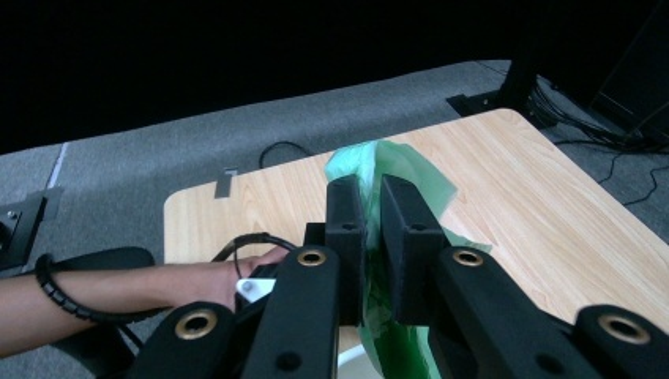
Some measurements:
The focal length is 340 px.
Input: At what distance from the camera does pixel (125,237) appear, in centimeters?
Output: 120.9 cm
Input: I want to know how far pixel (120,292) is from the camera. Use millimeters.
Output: 331 mm
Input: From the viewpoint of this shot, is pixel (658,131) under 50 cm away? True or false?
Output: false
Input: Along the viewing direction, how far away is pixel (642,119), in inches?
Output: 50.1 in
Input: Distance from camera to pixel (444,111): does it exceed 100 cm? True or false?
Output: true
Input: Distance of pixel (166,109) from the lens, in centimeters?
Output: 125.7 cm
